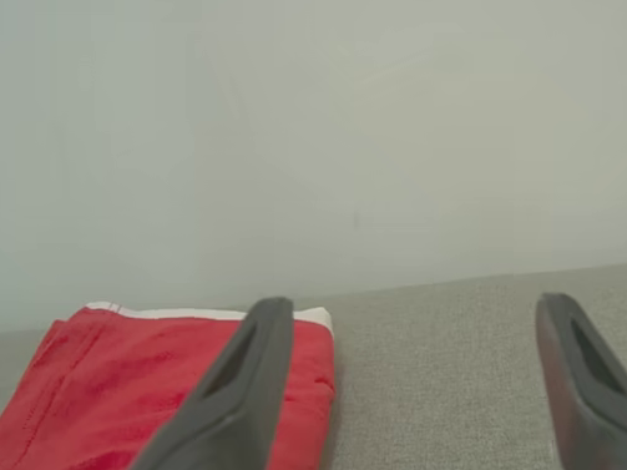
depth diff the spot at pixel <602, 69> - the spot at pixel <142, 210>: -161 mm
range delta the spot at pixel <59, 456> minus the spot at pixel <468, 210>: -318 mm
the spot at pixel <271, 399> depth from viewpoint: 96 mm
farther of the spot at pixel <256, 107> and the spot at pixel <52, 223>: The spot at pixel <52, 223>
